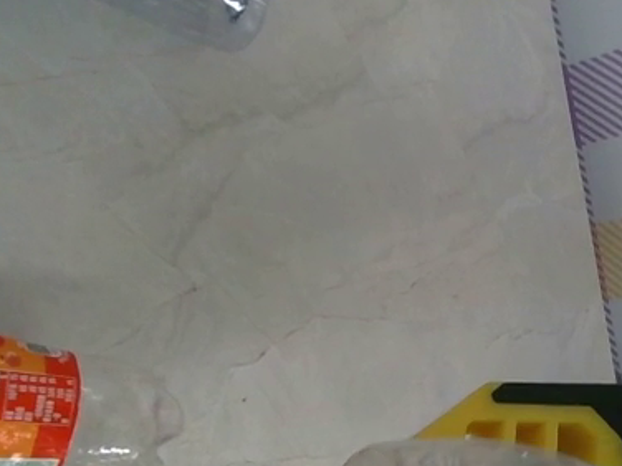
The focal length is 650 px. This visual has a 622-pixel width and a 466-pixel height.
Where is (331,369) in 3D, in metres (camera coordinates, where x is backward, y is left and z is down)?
(-0.385, -0.013, 0.082)

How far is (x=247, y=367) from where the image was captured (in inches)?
13.59

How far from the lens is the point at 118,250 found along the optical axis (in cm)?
30.9

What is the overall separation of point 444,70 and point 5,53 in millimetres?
323

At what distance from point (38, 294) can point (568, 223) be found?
500 mm

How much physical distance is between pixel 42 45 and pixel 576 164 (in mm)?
523

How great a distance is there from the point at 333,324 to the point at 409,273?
0.270 feet

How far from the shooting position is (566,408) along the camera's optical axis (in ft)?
0.53

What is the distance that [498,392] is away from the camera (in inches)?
6.75

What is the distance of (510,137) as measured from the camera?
1.858 ft

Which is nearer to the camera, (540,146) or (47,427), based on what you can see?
(47,427)

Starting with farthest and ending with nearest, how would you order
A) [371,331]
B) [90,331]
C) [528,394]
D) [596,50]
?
[596,50] → [371,331] → [90,331] → [528,394]

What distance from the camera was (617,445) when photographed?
0.15 metres

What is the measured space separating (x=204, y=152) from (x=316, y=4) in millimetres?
139

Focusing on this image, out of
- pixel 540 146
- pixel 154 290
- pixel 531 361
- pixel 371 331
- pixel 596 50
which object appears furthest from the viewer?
pixel 596 50

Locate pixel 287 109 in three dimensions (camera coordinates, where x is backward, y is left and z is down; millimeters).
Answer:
(-392, 13, -72)

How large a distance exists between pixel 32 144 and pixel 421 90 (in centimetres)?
28.7

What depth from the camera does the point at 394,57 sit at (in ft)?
1.54

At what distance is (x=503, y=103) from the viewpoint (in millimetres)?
565

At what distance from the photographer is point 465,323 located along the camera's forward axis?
48.4 centimetres

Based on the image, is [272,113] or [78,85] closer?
[78,85]

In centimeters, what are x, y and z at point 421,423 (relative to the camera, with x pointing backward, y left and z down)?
(-43.2, -7.5, 13.1)

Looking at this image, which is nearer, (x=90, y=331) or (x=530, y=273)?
(x=90, y=331)
